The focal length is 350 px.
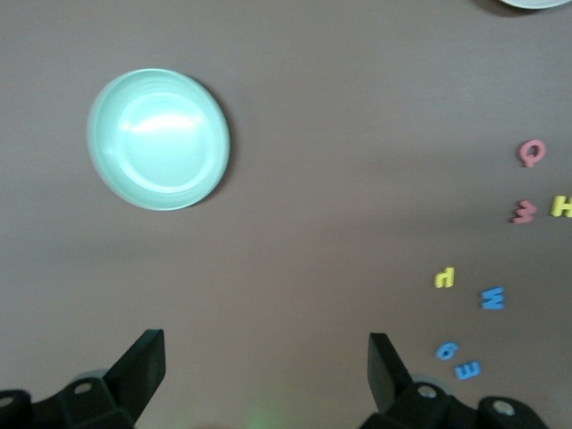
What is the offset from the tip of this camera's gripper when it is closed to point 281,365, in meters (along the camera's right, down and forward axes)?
(-0.003, 0.196, 0.443)

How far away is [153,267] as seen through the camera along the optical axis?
1.868ft

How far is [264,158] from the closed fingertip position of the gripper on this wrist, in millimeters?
385

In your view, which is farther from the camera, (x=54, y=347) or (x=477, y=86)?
(x=54, y=347)

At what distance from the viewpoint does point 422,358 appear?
59.5 centimetres

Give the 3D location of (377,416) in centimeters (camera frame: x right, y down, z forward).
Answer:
(2.3, 5.0, 8.7)

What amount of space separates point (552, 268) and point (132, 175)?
0.673 metres

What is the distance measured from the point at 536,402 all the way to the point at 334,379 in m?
0.359

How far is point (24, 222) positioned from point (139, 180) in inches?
8.47

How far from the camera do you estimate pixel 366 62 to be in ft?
1.573

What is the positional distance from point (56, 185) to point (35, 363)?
0.341m

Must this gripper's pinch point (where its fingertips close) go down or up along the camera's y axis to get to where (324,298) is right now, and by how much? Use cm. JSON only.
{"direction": "down", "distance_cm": 7.1}

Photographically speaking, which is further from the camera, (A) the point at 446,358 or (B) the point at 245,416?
(B) the point at 245,416

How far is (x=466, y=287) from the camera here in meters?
0.559

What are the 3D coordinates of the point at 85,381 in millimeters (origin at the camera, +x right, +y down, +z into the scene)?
(-63, 50, 106)

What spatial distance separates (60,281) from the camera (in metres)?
0.582

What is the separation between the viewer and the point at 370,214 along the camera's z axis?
0.534m

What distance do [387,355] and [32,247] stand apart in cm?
63.6

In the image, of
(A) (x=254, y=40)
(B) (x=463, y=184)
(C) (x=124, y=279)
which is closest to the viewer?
(A) (x=254, y=40)

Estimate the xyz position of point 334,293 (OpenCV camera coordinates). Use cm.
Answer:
(7.5, 12.4, 56.9)

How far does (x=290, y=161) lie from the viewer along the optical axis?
1.699ft

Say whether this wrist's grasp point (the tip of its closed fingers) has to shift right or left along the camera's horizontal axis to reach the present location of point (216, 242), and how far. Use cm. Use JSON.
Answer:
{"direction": "left", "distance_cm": 10.5}

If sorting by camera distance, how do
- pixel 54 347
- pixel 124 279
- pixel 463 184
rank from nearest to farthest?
1. pixel 463 184
2. pixel 124 279
3. pixel 54 347

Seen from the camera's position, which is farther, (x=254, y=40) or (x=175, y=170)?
(x=175, y=170)

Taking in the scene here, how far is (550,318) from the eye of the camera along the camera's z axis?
56.9 cm

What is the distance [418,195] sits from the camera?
0.524 m

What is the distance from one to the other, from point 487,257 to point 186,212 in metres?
0.481
